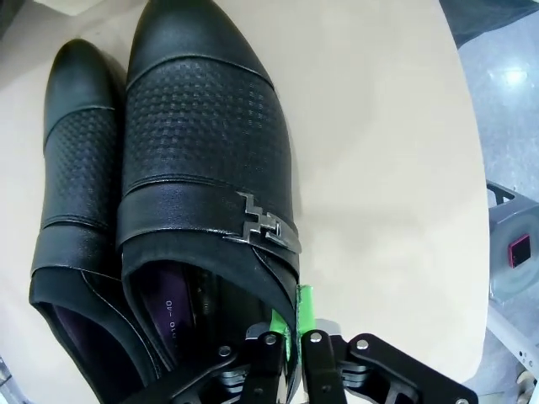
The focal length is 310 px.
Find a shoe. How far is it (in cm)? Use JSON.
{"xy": [208, 243], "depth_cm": 10.7}
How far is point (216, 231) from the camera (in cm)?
11.2
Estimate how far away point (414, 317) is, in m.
0.209
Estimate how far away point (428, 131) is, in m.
0.184
